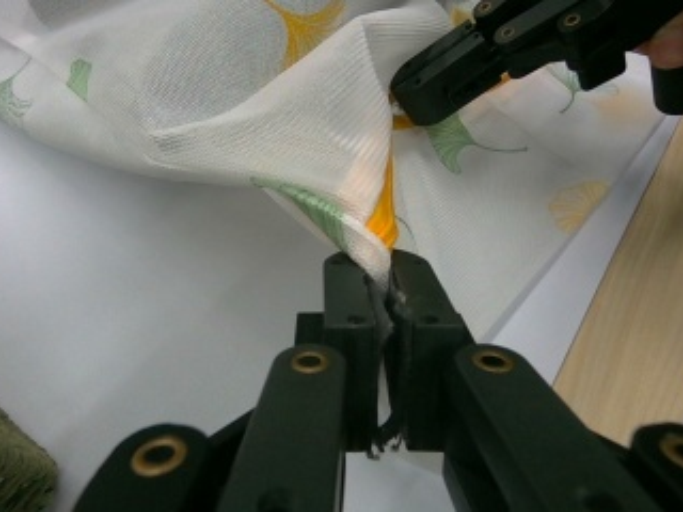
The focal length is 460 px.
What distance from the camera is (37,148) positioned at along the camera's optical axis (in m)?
0.217

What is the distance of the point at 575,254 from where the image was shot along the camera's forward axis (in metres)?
0.228

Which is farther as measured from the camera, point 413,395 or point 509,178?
point 509,178

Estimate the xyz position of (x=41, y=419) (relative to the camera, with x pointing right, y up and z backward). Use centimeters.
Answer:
(-10.0, -5.5, -15.2)

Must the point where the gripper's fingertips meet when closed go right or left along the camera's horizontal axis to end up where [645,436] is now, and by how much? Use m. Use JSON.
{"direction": "right", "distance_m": 0.029}

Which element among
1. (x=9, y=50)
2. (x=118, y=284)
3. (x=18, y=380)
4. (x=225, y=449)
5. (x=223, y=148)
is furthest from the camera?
(x=9, y=50)

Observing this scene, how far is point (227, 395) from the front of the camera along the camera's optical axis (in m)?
0.166

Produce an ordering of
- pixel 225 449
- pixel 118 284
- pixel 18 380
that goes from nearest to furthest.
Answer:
1. pixel 225 449
2. pixel 18 380
3. pixel 118 284

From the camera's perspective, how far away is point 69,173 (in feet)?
0.695

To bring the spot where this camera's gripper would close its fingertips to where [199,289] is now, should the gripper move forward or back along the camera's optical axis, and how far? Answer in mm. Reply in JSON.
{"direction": "forward", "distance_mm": 75}

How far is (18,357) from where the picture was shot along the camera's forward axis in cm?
16.3

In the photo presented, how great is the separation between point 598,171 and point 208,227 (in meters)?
0.217

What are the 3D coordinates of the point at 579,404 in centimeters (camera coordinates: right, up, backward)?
(10.3, -6.5, -20.2)

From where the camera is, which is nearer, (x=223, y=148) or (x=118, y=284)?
(x=223, y=148)

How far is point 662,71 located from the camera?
206 mm

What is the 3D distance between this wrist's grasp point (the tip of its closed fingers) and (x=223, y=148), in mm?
51

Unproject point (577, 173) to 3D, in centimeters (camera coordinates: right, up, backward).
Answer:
(13.3, 4.6, -26.1)

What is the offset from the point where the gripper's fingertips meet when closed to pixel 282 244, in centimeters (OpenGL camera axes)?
(-3.4, 1.3, -9.3)

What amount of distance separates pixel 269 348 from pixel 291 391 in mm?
118

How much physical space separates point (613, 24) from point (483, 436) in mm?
161

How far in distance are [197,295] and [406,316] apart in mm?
127

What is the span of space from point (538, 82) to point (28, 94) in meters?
0.295

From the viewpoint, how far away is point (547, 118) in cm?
28.7

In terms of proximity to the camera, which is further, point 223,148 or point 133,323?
point 133,323

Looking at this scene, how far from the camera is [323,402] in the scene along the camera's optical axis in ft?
0.201

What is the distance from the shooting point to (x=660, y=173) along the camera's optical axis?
0.297m

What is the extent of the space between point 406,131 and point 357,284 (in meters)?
0.184
